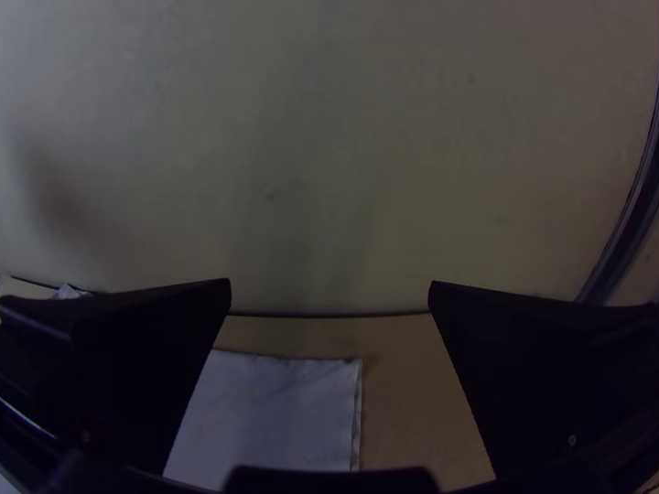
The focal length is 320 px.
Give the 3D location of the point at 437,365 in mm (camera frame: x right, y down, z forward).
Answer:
(131, 150, 356)

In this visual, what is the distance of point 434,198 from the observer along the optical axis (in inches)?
12.38

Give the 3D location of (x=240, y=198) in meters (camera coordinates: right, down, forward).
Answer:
(-0.096, -0.051, 0.327)

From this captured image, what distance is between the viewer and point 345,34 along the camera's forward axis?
0.21 m

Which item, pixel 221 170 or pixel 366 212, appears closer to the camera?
pixel 221 170

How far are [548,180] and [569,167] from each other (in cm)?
3.3

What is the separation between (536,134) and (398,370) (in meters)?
0.31

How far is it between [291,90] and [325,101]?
0.03 metres

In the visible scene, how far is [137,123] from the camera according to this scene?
0.27 metres

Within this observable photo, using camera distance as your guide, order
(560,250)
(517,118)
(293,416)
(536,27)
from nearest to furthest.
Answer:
(536,27)
(517,118)
(293,416)
(560,250)

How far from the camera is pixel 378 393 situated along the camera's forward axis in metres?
0.34

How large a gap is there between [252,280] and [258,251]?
0.182ft

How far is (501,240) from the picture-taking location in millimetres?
348

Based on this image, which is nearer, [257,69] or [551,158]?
[257,69]

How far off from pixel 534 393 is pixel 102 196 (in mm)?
455

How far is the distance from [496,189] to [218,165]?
0.30m

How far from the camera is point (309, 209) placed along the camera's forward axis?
332mm

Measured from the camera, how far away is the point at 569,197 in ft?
0.99

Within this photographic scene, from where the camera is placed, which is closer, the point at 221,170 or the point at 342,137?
the point at 342,137

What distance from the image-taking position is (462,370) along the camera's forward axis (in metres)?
0.08

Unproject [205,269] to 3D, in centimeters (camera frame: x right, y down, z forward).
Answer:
(-16.7, 3.3, 40.5)

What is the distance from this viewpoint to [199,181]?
0.32 meters

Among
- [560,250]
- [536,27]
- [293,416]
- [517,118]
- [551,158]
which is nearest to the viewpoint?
[536,27]
